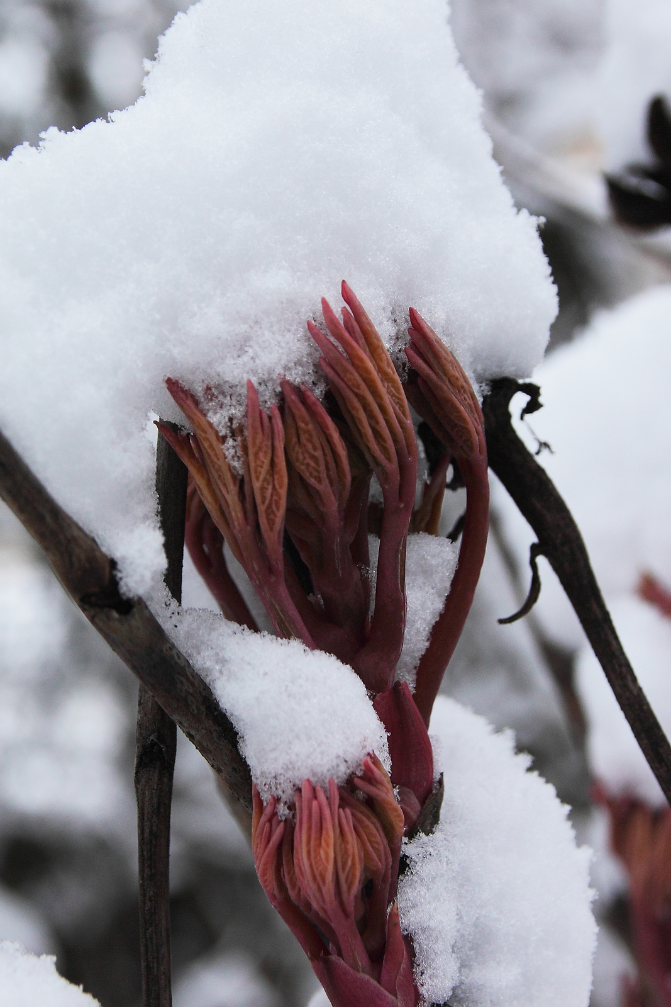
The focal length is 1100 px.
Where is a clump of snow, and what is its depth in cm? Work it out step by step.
Pixel: (281, 701)
Opposite edges: (164, 607), (387, 768)
Apparent span = √((387 - 164)² + (768 - 607)²) = 275 px
True span ≈ 4.3 cm
Distance = focal length × true span / apparent span = 1100 × 4.3 / 275 = 17.2 cm
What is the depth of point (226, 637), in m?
0.18
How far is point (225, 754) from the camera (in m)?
0.17
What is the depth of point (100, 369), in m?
0.17
